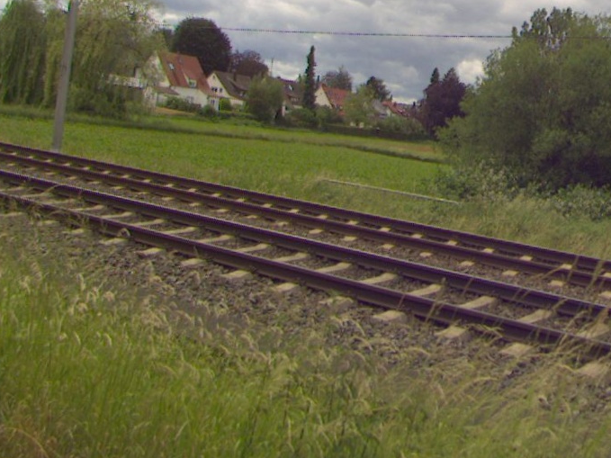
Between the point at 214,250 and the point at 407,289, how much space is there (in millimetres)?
2038

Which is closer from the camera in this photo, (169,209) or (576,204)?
(169,209)

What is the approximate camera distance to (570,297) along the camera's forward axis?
9.38 meters

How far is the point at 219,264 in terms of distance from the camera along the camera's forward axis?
31.6 feet

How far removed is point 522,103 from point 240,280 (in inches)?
1202

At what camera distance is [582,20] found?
125ft

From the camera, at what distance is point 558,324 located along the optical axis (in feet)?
27.2

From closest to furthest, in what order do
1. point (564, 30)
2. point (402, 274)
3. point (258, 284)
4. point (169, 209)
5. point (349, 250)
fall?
point (258, 284) < point (402, 274) < point (349, 250) < point (169, 209) < point (564, 30)

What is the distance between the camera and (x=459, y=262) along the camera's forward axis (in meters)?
11.4

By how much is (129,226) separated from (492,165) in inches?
1005

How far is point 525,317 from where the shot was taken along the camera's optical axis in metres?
8.44

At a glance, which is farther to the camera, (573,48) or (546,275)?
(573,48)

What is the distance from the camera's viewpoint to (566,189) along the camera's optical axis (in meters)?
35.6

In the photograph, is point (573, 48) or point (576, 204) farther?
point (573, 48)

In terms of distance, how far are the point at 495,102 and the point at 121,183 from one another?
75.6 ft

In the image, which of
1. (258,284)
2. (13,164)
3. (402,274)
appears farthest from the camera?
(13,164)

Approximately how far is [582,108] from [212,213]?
25371 mm

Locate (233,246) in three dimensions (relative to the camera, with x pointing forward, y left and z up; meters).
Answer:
(11.35, 0.82, -0.19)

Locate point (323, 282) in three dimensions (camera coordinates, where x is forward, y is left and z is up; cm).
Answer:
(869, -19, -48)

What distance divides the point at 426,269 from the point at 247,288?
214 centimetres

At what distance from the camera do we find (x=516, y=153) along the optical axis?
34850 mm

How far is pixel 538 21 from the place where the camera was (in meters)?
42.9

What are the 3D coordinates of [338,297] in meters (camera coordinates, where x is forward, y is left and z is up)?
(8.57, -0.34, -0.62)
